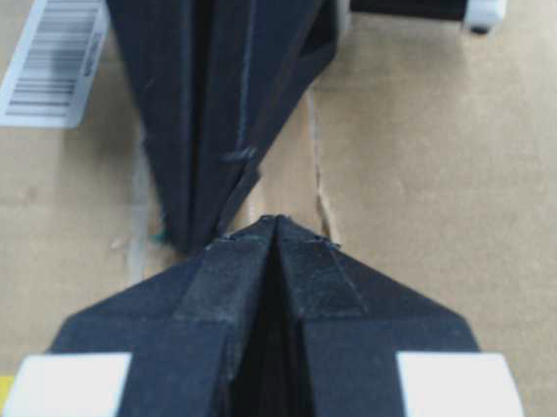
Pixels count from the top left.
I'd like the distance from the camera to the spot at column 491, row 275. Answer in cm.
14 centimetres, roughly.
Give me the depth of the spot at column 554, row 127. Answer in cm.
It's about 16 centimetres away.
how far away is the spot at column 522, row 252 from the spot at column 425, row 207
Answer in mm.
It comes to 24 millimetres.
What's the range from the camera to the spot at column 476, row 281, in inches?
6 inches, roughly.
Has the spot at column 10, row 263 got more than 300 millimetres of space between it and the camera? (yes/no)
No
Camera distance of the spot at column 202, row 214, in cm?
About 13 centimetres from the camera.
